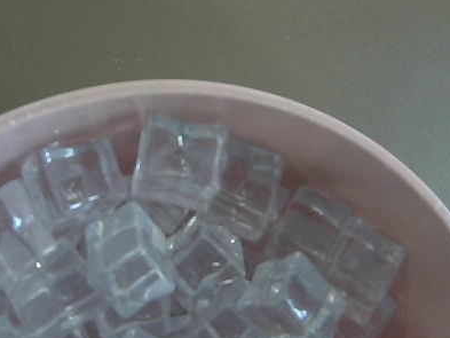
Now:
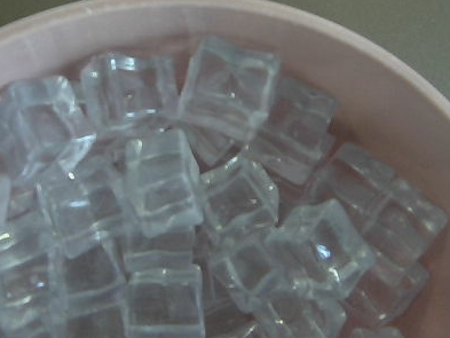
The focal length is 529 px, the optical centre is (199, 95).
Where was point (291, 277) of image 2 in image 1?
[269, 333]
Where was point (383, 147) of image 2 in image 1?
[334, 190]
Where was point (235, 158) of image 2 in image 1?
[193, 219]
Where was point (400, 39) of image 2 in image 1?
[341, 71]
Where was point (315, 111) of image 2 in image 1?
[264, 167]
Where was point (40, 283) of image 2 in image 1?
out of view
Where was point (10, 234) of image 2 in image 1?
out of view
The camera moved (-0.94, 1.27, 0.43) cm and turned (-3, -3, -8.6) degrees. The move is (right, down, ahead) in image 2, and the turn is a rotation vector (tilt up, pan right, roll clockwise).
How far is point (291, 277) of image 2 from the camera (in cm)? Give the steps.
Same point in image 1: (269, 333)
Lens distortion: small
With the camera's turn undone = (269, 333) rotated by (3, 3, 8.6) degrees = (262, 312)
Disparity in y = 312 − 277 = 35 px
Pixels from centre = 312 − 95 = 217 px
Depth = (focal length × move down − pixels from centre × move ahead) ÷ disparity = (529 × 1.27 − 217 × 0.43) ÷ 35 = (671.83 − 93.31) ÷ 35 = 578.52 ÷ 35 = 16.5 cm
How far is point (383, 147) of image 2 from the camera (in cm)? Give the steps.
Same point in image 1: (334, 190)
Lens distortion: small
With the camera's turn undone = (334, 190) rotated by (3, 3, 8.6) degrees = (349, 184)
Disparity in y = 184 − 147 = 37 px
Pixels from centre = 184 − 95 = 89 px
Depth = (focal length × move down − pixels from centre × move ahead) ÷ disparity = (529 × 1.27 − 89 × 0.43) ÷ 37 = (671.83 − 38.27) ÷ 37 = 633.56 ÷ 37 = 17.1 cm
